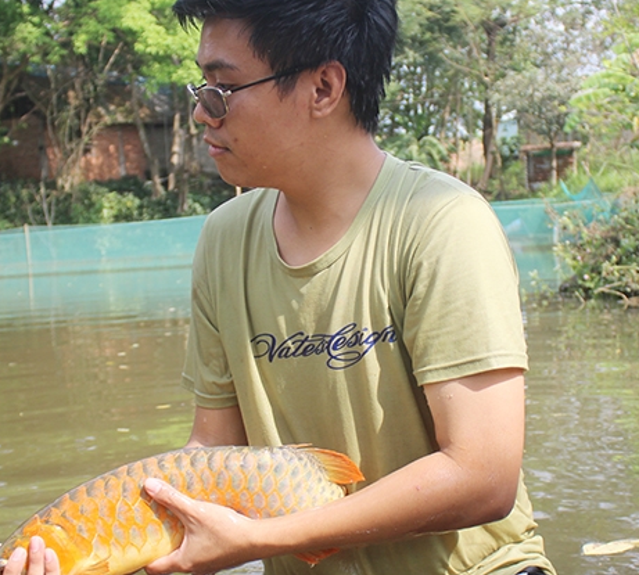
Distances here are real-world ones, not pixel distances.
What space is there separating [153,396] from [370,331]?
5.11m

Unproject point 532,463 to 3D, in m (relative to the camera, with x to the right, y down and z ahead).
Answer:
(1.07, 0.89, 4.84)

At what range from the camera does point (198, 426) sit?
8.35 ft

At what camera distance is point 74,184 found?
33.6m

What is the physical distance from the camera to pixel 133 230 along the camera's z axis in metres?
21.7

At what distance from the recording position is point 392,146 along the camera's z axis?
32950 millimetres

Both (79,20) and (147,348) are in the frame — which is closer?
(147,348)

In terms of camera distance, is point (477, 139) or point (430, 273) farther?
point (477, 139)

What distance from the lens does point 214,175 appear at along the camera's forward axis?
36283mm

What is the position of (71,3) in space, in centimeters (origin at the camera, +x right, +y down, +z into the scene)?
(-760, -871, 2999)

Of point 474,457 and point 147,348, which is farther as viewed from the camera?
point 147,348

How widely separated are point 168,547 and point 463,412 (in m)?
0.68

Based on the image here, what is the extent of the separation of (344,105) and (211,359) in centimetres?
73

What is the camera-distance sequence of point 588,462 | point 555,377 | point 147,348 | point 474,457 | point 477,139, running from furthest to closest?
point 477,139
point 147,348
point 555,377
point 588,462
point 474,457

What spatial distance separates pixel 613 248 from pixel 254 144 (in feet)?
32.0

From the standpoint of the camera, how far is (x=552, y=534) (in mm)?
3887

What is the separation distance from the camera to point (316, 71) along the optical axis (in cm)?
220

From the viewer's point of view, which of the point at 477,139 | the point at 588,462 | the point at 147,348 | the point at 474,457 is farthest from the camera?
the point at 477,139

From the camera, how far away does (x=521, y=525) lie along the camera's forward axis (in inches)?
89.2

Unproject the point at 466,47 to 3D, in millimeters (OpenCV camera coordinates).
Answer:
(5225, -8526, 34311)

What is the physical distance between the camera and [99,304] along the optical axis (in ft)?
47.6

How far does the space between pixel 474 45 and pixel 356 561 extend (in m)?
33.2

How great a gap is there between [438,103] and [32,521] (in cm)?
3486
